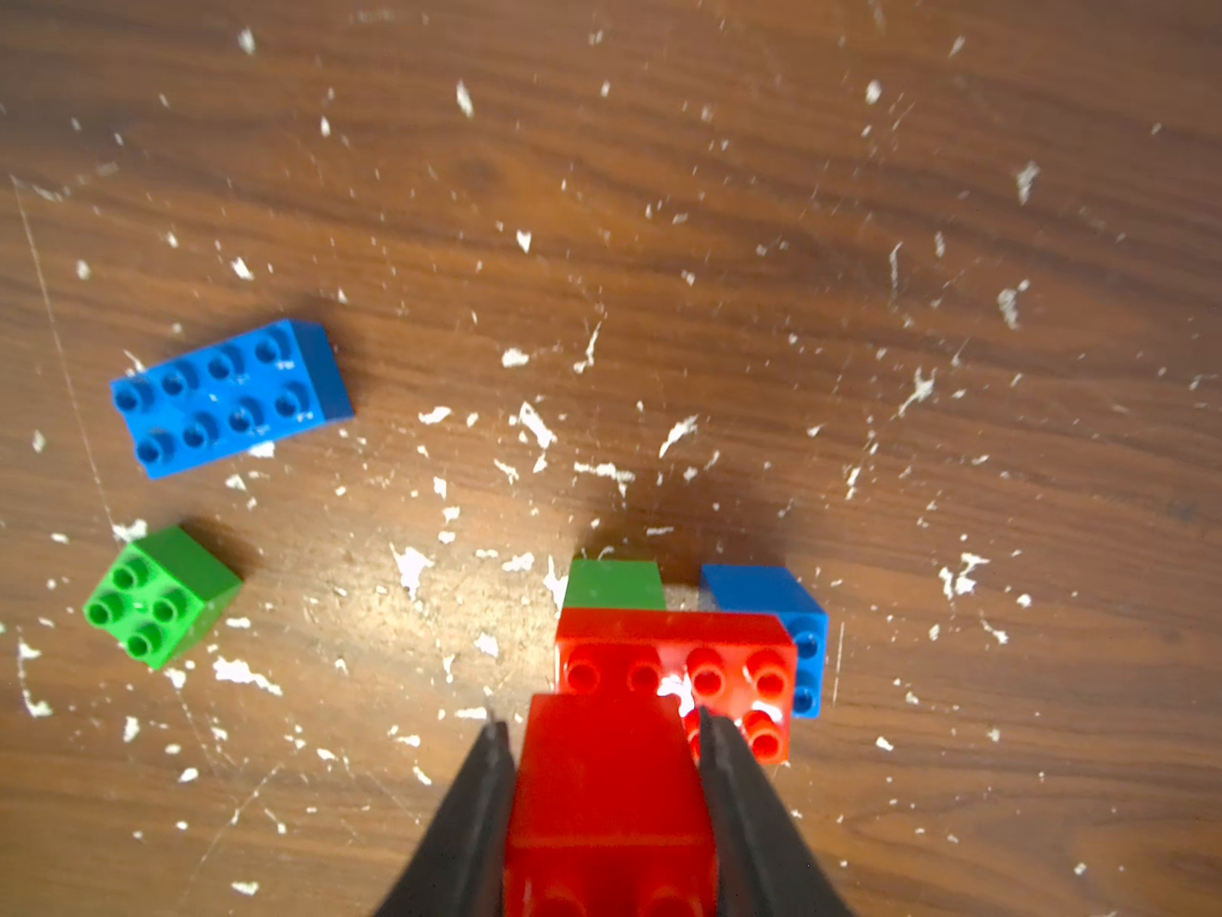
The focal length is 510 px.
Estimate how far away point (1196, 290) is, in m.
0.170
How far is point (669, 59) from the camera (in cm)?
16.3
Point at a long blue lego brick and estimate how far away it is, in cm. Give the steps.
Location: (250, 390)
Edges: (130, 434), (335, 362)
Size in pixels = sqrt((335 - 130)^2 + (434 - 362)^2) = 217 px
Physical size: about 6.8 cm
Depth = focal length * physical size / size in pixels = 510 * 6.8 / 217 = 16.0 cm
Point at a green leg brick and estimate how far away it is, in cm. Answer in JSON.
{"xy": [168, 587], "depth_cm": 17.5}
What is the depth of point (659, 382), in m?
0.179
